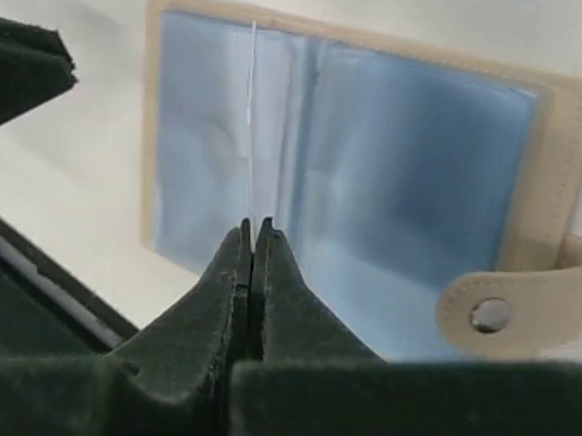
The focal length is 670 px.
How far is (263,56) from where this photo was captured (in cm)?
21.7

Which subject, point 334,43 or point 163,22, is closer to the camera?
point 334,43

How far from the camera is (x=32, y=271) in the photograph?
35.3 cm

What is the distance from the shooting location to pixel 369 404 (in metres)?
0.03

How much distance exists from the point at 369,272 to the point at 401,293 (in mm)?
12

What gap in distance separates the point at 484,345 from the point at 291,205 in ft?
0.28

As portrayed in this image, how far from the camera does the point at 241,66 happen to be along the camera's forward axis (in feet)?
0.73

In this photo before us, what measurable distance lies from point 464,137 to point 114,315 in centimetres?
19.7

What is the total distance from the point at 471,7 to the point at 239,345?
126mm

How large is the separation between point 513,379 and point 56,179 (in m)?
0.30

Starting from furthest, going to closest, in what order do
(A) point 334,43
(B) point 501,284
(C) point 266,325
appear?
(A) point 334,43
(B) point 501,284
(C) point 266,325

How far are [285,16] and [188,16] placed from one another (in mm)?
42

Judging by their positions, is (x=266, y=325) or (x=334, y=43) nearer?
(x=266, y=325)

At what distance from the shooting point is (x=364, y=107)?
0.20 metres

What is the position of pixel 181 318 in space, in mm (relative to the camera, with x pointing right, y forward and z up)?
(-16, 97, -14)

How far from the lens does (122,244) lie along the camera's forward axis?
29.3 centimetres

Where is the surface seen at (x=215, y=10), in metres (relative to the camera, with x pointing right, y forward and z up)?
(-0.026, 0.228, 0.073)

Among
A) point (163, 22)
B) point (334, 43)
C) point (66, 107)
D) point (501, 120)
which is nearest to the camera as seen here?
point (501, 120)

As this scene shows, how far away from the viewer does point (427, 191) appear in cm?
19.3

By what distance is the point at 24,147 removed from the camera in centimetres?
32.0

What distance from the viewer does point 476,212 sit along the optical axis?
0.18 metres

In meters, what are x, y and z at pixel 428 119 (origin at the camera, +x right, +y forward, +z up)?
(0.039, 0.187, 0.028)
